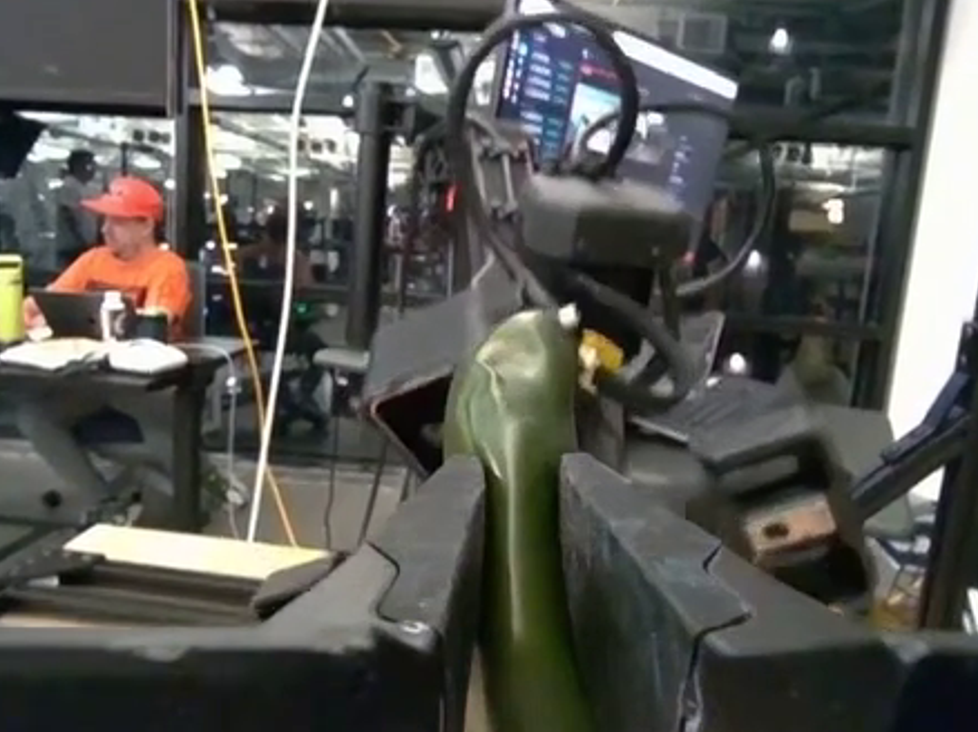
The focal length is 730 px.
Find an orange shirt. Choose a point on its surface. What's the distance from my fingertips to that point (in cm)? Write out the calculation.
Where the fingertips would meet: pixel (527, 483), depth ~ 11.0 cm
Orange shirt: pixel (148, 280), depth ~ 210.2 cm
Forward = object depth - fingertip depth = 210.2 - 11.0 = 199.2 cm
Right of the fingertips ~ -91.9 cm
Down from the fingertips ~ -24.4 cm
Total distance = sqrt(forward**2 + right**2 + down**2) = sqrt(199.2**2 + (-91.9)**2 + (-24.4)**2) = 220.7 cm
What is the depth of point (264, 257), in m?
3.366
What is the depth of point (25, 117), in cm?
333.9
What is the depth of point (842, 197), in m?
3.194
